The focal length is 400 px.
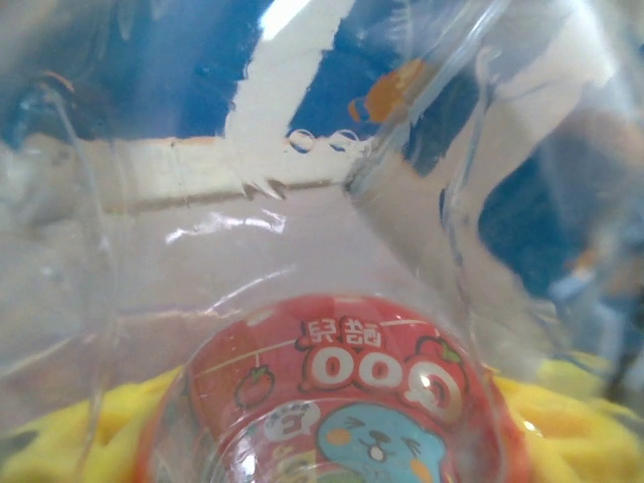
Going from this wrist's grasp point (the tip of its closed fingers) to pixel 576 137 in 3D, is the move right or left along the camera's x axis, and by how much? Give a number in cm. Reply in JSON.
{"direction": "right", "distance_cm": 34.9}

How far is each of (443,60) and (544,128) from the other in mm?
260

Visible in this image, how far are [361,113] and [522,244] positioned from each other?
37.7 cm

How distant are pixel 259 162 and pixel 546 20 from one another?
1.553 feet

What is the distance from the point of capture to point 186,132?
1.838 ft

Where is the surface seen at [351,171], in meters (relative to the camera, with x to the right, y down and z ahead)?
(0.068, -0.162, 0.924)

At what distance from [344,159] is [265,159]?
0.716 ft

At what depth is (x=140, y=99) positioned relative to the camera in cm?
48.0

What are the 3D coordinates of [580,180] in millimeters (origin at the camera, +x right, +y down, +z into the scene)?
(362, -85, 551)

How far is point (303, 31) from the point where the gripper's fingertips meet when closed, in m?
0.55

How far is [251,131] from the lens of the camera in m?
0.63

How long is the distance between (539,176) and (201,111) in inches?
19.55

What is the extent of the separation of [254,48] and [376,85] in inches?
11.07

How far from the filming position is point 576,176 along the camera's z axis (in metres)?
0.55

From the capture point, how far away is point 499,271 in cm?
64.0

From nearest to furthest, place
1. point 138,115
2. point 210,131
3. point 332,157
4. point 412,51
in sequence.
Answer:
1. point 138,115
2. point 210,131
3. point 412,51
4. point 332,157

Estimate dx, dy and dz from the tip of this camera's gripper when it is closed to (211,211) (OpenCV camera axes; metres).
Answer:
(-0.187, -0.084, 0.569)

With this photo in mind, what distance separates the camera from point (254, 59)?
527 millimetres

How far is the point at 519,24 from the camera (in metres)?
0.52

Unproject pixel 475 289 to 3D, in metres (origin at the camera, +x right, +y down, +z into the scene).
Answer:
(0.251, 0.079, 0.647)

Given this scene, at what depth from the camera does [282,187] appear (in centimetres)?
78.2

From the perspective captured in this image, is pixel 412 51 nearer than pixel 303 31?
No

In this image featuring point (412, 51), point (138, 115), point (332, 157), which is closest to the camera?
point (138, 115)

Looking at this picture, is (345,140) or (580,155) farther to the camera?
(345,140)

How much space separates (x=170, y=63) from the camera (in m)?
0.46

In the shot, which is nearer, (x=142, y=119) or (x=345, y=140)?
(x=142, y=119)
